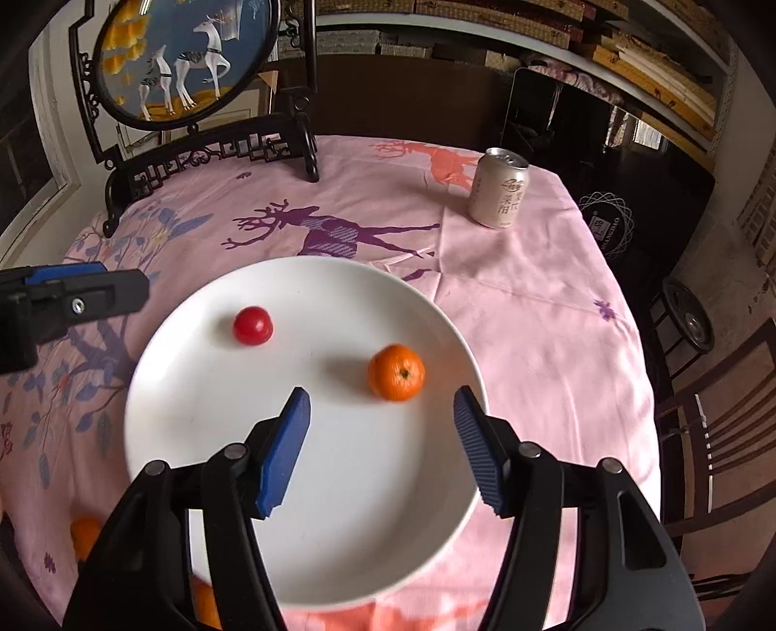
If you stood behind the camera looking the way it points, which hand would be on the side of the black stand at (214, 146): right or left?
=> left
To drag the red cherry tomato at (252, 325) away from the small orange mandarin at (396, 373), should I pull it rightward in the picture?
=> no
With x increasing rightward in the image, would sorting the list [the red cherry tomato at (252, 325), the small orange mandarin at (396, 373)] by descending x leave it unchanged?
=> no
Which half of the photo should I crop off to keep the part of the black stand at (214, 146), right or left?
=> right
